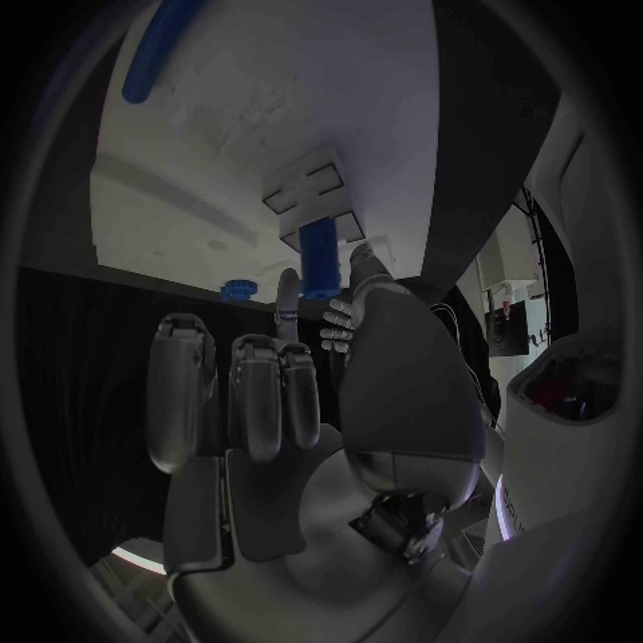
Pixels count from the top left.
Of the point at (237, 205) and the point at (383, 224), which lies nearer to the camera?
=> The point at (237, 205), it seems.
Is the gap between the camera and the point at (263, 298) smaller than 900 mm?
=> Yes
I need the actual distance from the point at (275, 215) to the point at (328, 141), not the on-screen one.
=> 77 mm
distance from camera to the point at (328, 141)?
=> 86 mm, roughly.
Please determine how far apart the point at (237, 205) and the point at (383, 224) are.
=> ~136 mm
Can you tell how far the point at (275, 215) is from the camera?
=> I'd say 148 mm.
Need the closer of the point at (373, 149) and the point at (472, 231) to the camera.
=> The point at (373, 149), it seems.
